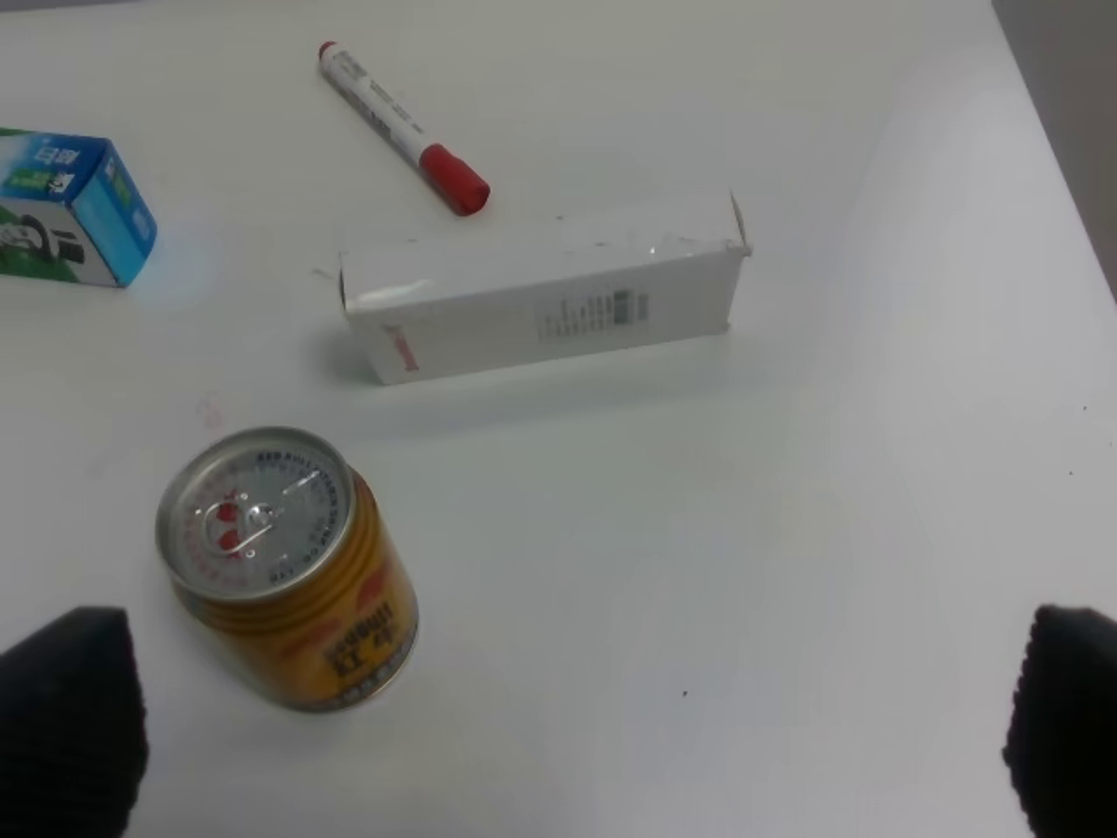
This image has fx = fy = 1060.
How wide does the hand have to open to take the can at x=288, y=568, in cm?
6.2cm

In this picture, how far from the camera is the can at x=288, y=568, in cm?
31.0cm

